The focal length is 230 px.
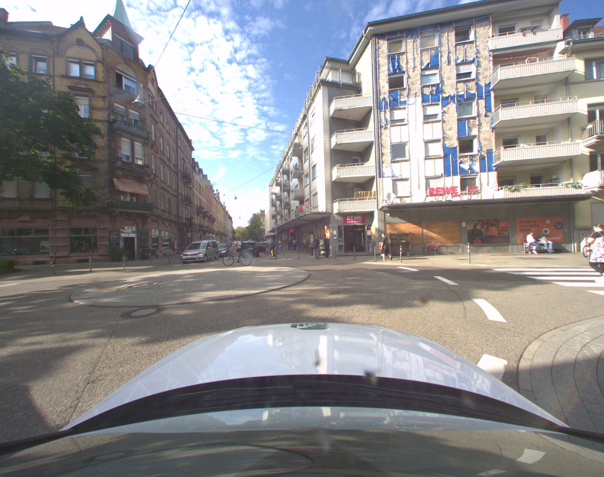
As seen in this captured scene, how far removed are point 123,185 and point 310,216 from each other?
16.8 m

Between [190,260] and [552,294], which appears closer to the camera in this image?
[552,294]

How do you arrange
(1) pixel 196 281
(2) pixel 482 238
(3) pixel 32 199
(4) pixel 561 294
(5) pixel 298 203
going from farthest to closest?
1. (5) pixel 298 203
2. (3) pixel 32 199
3. (2) pixel 482 238
4. (1) pixel 196 281
5. (4) pixel 561 294

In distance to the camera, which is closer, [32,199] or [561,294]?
[561,294]

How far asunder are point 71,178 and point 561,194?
32.7 m

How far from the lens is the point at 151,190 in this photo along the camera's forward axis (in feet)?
76.1

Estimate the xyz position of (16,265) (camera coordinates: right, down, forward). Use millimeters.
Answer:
(-19038, 1862, 14861)

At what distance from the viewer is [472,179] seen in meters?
16.6

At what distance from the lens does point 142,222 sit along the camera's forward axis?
21.7 m

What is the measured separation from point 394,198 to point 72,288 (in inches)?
701

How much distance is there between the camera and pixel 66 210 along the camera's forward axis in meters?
18.7

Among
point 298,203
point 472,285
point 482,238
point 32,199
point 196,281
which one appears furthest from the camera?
point 298,203

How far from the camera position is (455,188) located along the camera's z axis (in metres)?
16.7

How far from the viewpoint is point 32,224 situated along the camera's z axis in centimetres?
1831

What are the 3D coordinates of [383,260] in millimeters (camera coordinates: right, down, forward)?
(4802, 1398, 14053)

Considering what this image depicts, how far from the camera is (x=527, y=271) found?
868cm

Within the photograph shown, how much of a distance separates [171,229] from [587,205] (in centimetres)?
3930

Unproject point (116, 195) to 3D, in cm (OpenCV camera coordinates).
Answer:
(-1678, -367, 2002)

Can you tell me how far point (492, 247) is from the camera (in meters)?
16.2

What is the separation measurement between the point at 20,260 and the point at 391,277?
23.4 meters

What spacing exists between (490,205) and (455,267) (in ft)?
25.1

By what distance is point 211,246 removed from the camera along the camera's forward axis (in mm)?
19371

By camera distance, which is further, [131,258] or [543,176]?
[131,258]
